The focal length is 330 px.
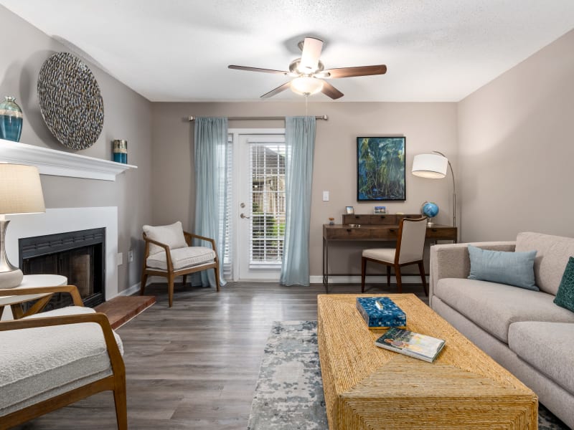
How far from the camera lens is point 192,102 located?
14.3 feet

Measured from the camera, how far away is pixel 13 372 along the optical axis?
1185mm

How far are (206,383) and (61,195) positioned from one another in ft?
6.63

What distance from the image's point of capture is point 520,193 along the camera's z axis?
10.3ft

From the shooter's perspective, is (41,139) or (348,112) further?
(348,112)

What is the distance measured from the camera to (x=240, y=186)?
14.5 ft

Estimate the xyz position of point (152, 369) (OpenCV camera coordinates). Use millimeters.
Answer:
(-857, 985, 2078)

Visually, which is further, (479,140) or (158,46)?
(479,140)

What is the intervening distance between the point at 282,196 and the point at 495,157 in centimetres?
251

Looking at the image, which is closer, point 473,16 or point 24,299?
point 24,299

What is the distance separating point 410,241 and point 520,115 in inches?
62.5

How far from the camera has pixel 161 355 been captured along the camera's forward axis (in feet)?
7.48

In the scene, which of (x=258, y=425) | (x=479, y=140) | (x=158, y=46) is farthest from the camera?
(x=479, y=140)

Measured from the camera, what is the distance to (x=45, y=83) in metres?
2.51

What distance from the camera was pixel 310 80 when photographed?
271 centimetres

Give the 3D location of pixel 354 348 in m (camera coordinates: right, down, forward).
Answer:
(0.31, 0.60, 1.47)

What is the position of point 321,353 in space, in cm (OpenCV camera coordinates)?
(20, 79, 186)

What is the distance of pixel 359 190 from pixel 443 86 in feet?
5.07

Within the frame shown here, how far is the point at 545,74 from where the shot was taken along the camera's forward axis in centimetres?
281

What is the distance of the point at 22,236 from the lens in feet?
7.69

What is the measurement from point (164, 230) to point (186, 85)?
1.69 meters

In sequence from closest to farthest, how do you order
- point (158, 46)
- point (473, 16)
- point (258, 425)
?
1. point (258, 425)
2. point (473, 16)
3. point (158, 46)

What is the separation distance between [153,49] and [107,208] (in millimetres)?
1622
